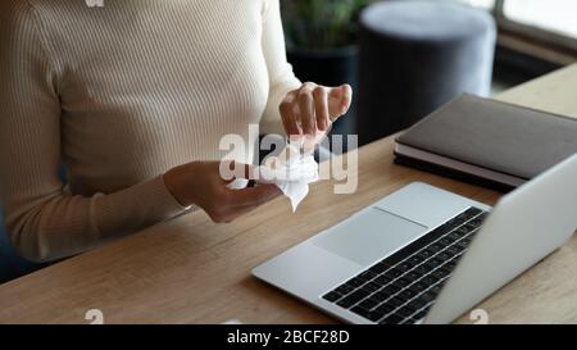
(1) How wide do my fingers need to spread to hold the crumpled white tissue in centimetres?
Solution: 6
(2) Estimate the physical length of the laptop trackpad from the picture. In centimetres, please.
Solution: 14
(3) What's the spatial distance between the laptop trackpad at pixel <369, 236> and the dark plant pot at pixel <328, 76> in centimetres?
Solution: 207
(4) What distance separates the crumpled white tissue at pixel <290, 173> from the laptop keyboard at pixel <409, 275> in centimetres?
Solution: 18
